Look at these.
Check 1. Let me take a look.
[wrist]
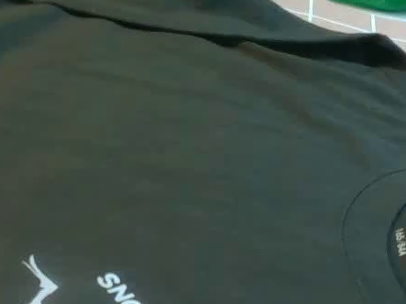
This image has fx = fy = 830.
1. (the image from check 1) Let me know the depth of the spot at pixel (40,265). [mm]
Roughly 320 mm
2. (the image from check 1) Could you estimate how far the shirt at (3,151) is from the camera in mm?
Roughly 373 mm
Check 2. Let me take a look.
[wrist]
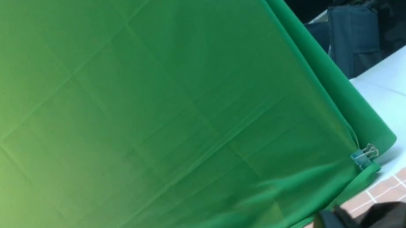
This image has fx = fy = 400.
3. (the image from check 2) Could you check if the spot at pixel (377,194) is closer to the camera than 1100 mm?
Yes
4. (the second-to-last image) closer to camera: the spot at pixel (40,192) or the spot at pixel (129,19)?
The spot at pixel (40,192)
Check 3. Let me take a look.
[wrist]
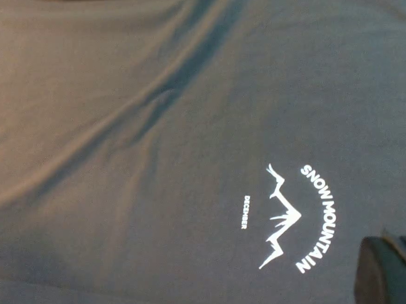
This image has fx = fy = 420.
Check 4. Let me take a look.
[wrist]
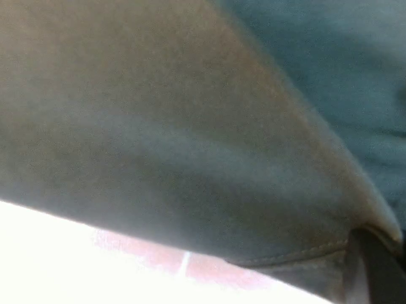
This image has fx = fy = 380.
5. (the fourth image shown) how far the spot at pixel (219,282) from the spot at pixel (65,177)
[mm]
Roughly 81 mm
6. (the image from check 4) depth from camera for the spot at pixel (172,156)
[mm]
Roughly 139 mm
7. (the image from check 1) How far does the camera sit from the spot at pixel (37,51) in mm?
Roughly 452 mm
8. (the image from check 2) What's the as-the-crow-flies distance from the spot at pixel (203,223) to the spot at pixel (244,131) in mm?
Roughly 167 mm
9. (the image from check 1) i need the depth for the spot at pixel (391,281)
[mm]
Roughly 359 mm
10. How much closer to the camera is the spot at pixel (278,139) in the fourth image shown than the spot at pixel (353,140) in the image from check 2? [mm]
446 mm
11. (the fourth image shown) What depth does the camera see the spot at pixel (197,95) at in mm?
Roughly 134 mm
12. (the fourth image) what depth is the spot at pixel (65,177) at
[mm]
Roughly 145 mm
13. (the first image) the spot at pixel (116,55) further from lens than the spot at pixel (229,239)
Yes
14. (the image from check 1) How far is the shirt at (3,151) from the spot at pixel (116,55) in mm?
Roughly 117 mm
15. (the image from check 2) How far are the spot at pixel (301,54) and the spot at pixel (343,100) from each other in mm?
Roughly 92 mm
